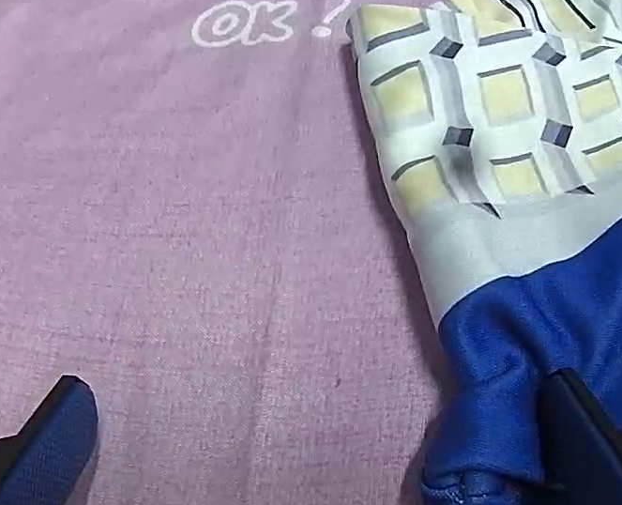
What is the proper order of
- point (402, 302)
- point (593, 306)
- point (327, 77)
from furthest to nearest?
point (327, 77) → point (402, 302) → point (593, 306)

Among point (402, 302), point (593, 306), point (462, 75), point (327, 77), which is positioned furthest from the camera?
point (327, 77)

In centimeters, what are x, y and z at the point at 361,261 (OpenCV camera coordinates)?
(1.2, 0.2, 13.8)

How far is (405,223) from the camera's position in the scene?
0.444ft

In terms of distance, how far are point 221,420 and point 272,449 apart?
0.50 inches

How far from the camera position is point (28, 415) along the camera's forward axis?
121 mm

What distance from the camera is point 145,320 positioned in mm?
134

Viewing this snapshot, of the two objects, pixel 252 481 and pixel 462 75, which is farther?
pixel 462 75

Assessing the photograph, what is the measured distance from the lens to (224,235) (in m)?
0.145

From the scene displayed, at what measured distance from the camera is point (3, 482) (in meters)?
0.078

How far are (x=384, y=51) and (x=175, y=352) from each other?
0.102 m

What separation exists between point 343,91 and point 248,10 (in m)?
0.061

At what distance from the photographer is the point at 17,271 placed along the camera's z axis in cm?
14.4

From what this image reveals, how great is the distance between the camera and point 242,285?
137 millimetres

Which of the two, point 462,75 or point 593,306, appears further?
point 462,75

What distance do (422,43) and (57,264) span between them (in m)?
0.120

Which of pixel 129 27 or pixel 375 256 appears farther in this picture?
pixel 129 27

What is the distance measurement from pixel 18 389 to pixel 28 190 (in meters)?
0.065

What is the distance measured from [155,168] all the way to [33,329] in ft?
0.189

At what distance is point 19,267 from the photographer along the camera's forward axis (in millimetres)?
145

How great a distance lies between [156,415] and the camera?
0.395 ft

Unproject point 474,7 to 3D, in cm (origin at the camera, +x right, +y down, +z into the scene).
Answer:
(5.4, -8.1, 17.4)

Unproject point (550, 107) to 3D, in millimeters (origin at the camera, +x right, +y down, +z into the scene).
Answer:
(67, -40, 149)
